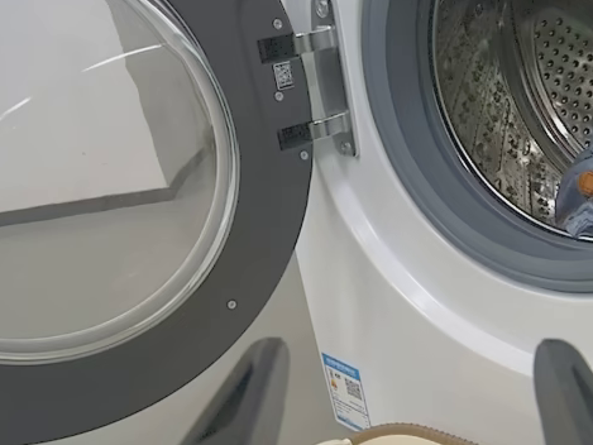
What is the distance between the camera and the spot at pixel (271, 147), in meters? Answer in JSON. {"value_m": 0.525}
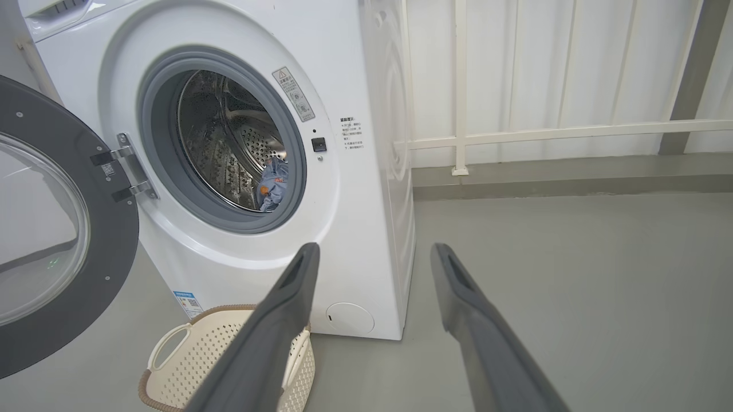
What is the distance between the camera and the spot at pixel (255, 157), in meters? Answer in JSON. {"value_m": 0.804}
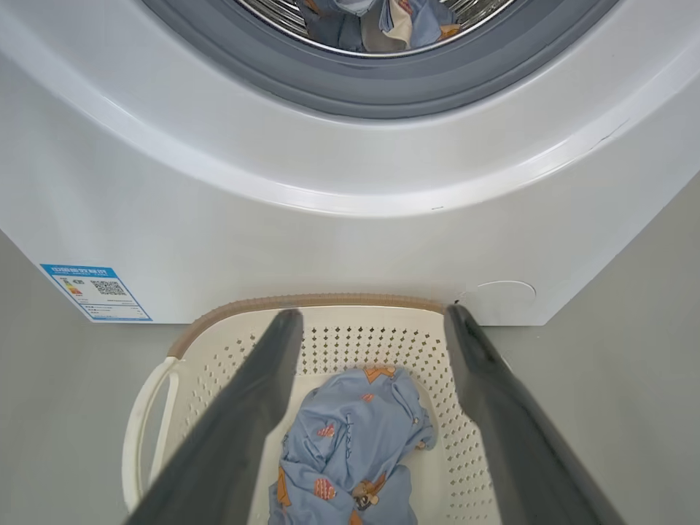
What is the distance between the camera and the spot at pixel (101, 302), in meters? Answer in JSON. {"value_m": 0.392}
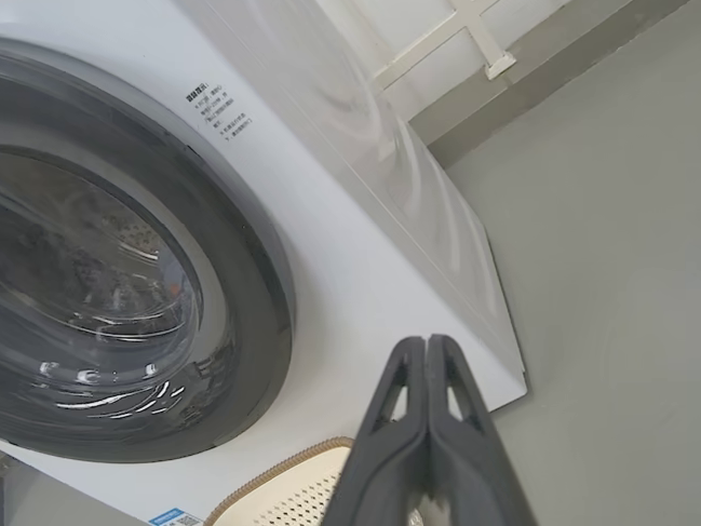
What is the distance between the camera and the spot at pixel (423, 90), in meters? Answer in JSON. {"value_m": 1.182}
